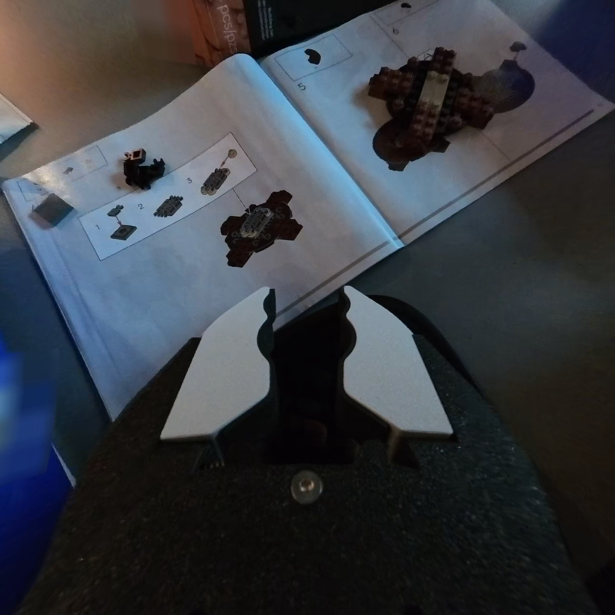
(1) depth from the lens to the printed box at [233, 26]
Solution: 17.1 centimetres.
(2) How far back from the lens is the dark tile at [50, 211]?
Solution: 16.3 centimetres.
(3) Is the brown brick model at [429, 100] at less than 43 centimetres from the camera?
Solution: Yep.
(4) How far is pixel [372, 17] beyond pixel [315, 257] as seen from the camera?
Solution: 4.6 centimetres.
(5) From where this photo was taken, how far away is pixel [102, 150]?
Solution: 17.5 centimetres.
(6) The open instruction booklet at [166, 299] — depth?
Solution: 15.4 centimetres.
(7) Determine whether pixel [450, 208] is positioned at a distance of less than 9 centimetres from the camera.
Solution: Nope.
